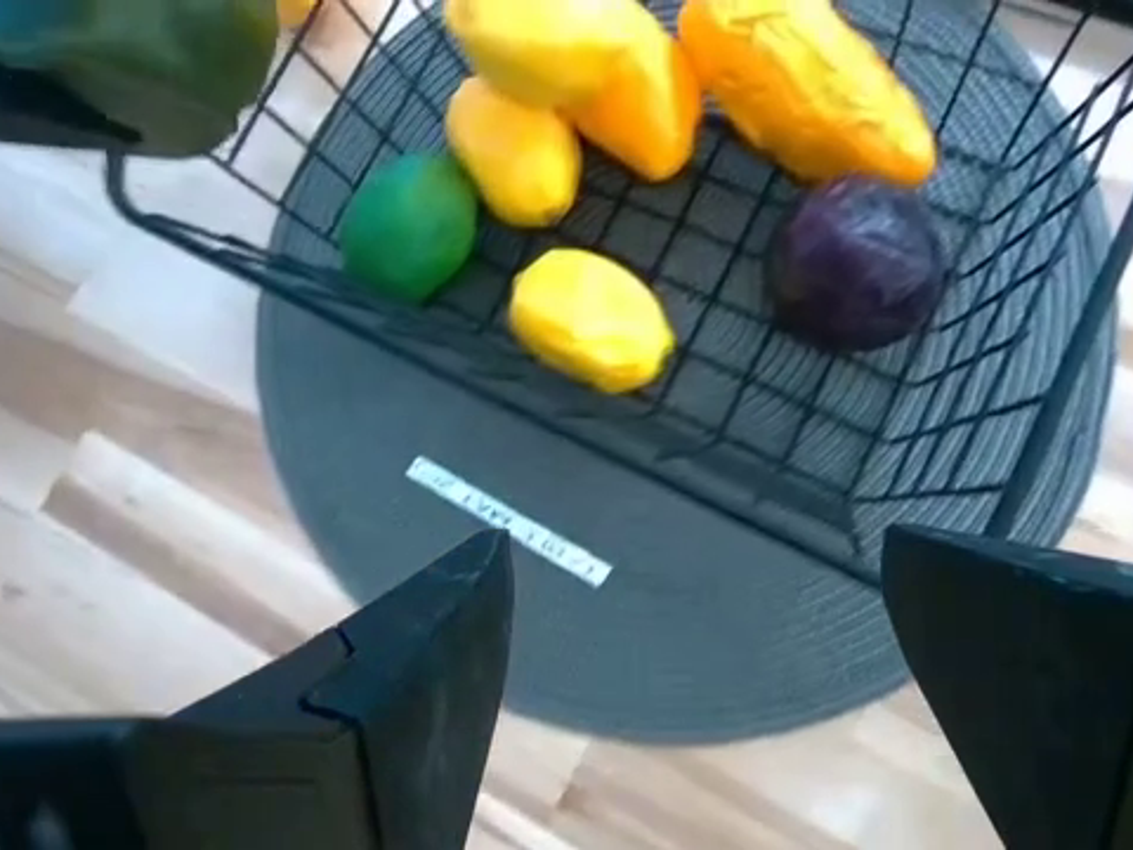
A grasp on the dark purple fruit requires a jaw opening of about 64 mm.
From the camera's viewpoint, the farther of the dark purple fruit and the round grey disc is the round grey disc.
The distance separating the round grey disc located at (640, 589) and the dark purple fruit located at (855, 256) is roughly 153 mm.
